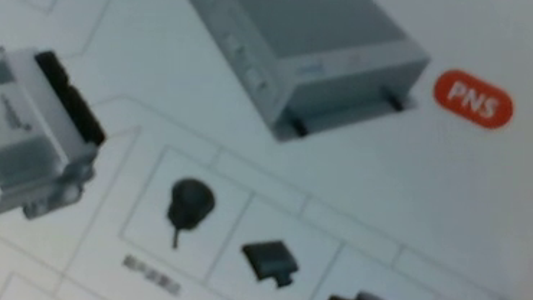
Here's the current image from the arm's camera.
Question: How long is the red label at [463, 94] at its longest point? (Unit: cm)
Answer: About 1.1 cm

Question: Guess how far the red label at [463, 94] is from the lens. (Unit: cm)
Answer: About 12.6 cm

